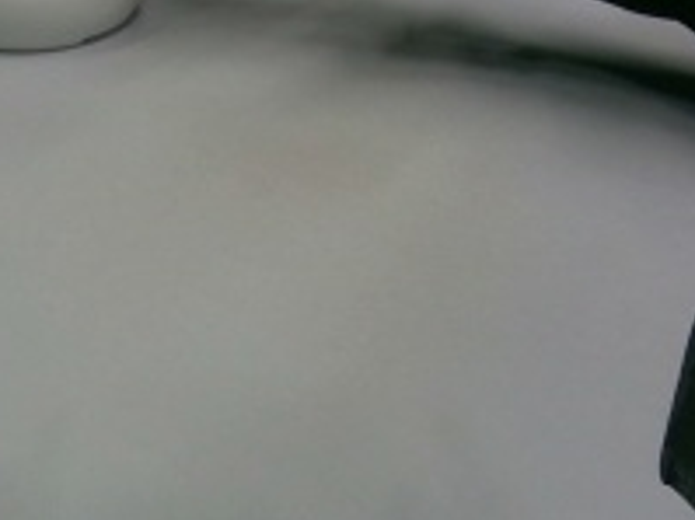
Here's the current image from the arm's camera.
The camera sees pixel <225, 176> at a depth of 28.1 cm.
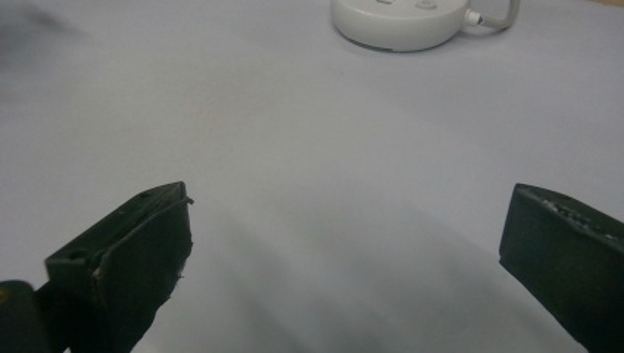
The camera sees pixel <409, 158> at a depth of 19.2 cm.
